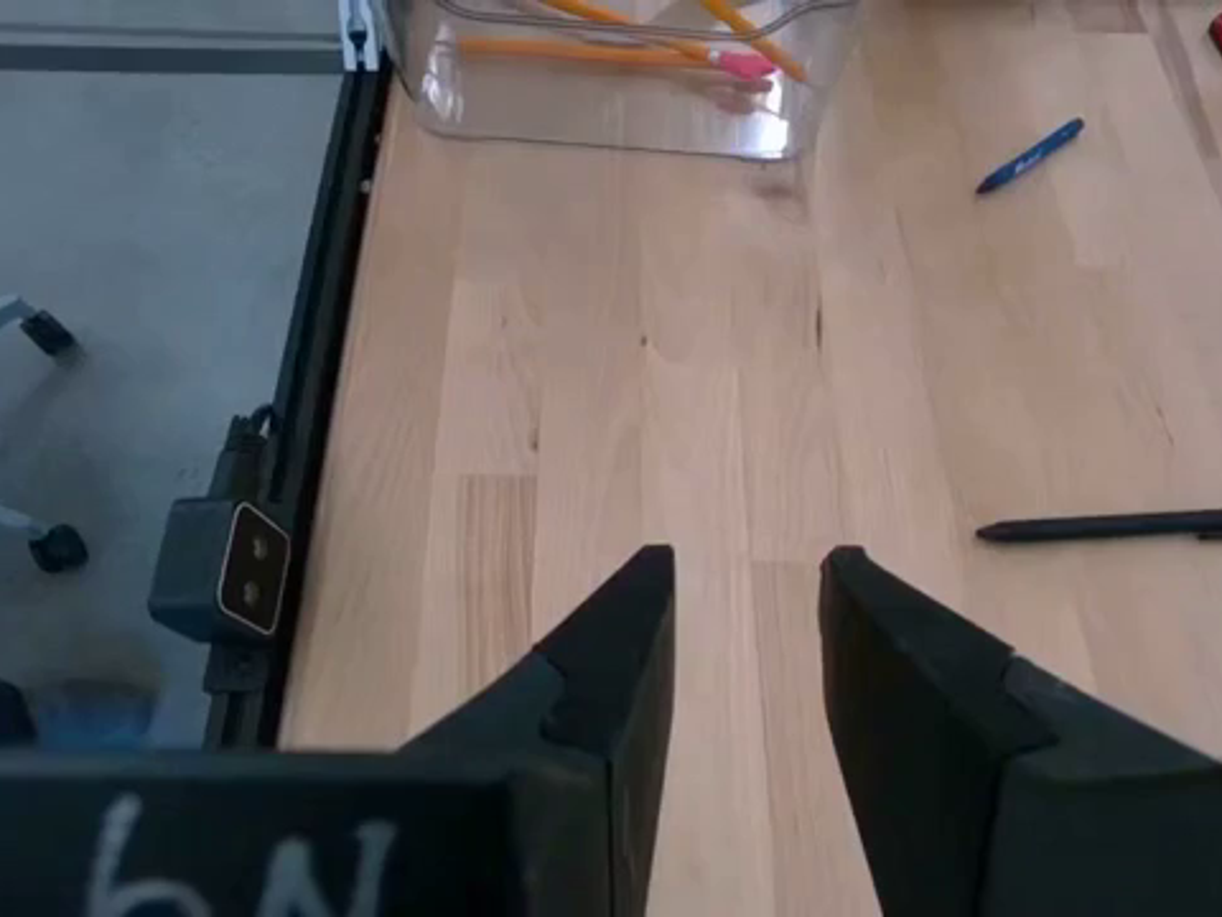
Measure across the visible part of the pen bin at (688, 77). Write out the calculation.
Actual size ≈ 25.5 cm
Edge pixels: (403, 80), (833, 80)
Size in the image = 833 - 403 = 430 px
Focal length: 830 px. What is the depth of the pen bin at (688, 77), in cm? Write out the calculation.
Distance = focal length * actual size / size in the image = 830 * 25.5 / 430 = 49.2 cm
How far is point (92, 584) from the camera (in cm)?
123.7
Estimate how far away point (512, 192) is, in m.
0.448
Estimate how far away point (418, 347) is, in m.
0.403
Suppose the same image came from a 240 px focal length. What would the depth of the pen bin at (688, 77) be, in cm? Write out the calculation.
Distance = focal length * actual size / size in the image = 240 * 25.5 / 430 = 14.2 cm
